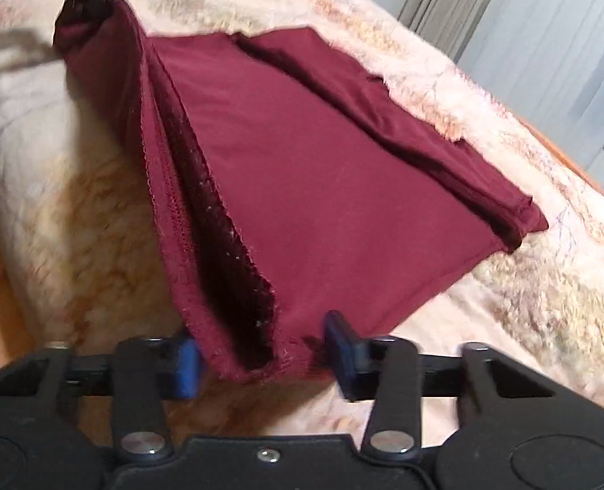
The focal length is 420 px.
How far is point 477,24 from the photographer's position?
7.736 ft

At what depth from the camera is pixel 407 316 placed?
24.9 cm

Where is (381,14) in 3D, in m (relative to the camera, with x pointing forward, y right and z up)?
(0.869, 0.193, 0.529)

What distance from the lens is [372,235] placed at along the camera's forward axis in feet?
0.951

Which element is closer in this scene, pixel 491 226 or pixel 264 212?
pixel 264 212

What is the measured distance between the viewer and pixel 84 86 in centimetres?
27.9

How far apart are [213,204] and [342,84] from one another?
0.404m

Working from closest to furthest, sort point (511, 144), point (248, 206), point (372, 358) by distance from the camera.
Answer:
point (372, 358), point (248, 206), point (511, 144)

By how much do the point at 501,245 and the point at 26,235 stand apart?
37.5cm

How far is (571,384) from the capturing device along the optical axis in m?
0.301

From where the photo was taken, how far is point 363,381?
0.326ft

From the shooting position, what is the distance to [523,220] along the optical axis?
401 millimetres

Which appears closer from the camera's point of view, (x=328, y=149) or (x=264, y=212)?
(x=264, y=212)

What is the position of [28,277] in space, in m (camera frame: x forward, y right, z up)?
(0.196, -0.148, -0.020)

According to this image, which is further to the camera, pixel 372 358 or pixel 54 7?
pixel 54 7

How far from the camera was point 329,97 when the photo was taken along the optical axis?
0.457 m

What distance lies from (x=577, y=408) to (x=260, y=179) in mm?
244

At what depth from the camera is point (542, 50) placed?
7.020ft

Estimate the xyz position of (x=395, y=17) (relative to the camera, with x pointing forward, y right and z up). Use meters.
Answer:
(2.627, 0.688, 1.578)

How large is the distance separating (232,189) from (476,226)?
9.12 inches

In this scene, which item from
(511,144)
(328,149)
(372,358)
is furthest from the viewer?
(511,144)

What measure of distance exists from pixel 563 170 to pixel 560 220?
231mm

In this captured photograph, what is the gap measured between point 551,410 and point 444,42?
2966mm
